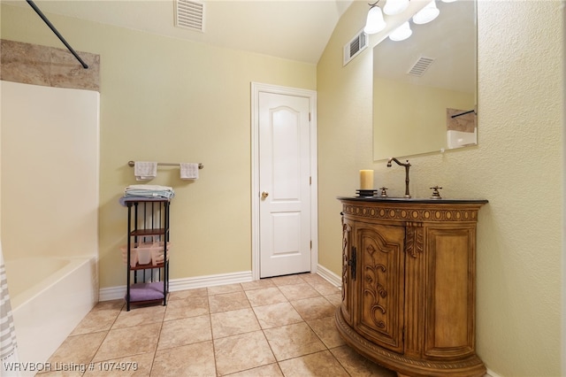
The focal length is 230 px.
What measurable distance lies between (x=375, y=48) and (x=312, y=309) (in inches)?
86.6

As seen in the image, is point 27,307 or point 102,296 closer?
point 27,307

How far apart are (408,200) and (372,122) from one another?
3.25 ft

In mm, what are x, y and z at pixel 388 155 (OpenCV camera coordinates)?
(823, -258, 1804)

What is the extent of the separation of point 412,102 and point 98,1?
2703mm

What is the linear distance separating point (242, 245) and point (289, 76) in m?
2.00

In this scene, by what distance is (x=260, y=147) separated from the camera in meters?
2.55

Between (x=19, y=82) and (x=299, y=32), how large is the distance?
2513mm

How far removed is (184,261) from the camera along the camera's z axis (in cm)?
232

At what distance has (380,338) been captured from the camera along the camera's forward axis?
48.9 inches

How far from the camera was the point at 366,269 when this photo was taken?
4.38 ft

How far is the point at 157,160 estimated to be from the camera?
7.32ft

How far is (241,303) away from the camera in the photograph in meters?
2.02

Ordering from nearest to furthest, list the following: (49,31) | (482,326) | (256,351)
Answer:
(482,326) → (256,351) → (49,31)

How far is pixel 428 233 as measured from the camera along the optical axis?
3.75 feet

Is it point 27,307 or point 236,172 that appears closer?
point 27,307

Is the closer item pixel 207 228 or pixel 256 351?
pixel 256 351

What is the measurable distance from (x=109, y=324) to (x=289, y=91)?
8.83ft

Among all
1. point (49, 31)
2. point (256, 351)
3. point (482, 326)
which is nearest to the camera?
point (482, 326)

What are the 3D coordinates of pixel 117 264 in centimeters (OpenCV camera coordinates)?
(-152, 69, 213)

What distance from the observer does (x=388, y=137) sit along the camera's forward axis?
1.81m

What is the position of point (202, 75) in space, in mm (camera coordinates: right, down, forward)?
(-825, -1162, 2387)

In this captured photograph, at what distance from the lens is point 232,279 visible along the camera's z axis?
247 cm
